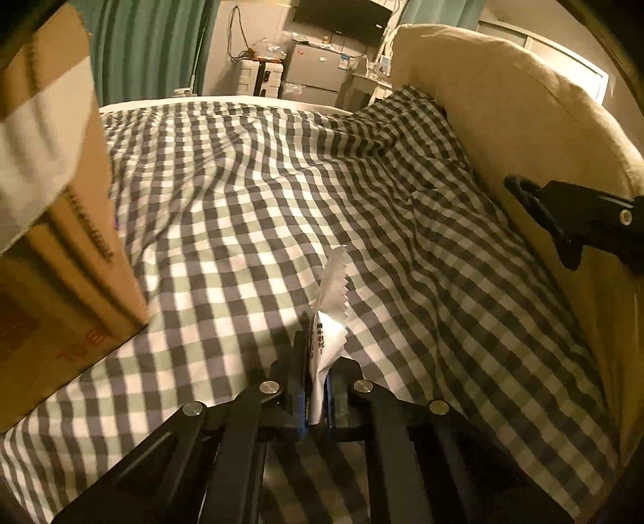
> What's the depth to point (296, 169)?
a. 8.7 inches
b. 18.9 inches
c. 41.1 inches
a
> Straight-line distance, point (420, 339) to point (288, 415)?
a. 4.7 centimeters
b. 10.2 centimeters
b
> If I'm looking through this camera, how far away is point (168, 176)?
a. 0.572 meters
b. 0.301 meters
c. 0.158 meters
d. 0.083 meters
c
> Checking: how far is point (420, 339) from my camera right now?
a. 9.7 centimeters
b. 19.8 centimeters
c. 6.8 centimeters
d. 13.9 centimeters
d
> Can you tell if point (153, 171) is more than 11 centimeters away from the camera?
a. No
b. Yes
b
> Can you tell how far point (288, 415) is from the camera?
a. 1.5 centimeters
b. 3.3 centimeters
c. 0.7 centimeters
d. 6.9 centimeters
d
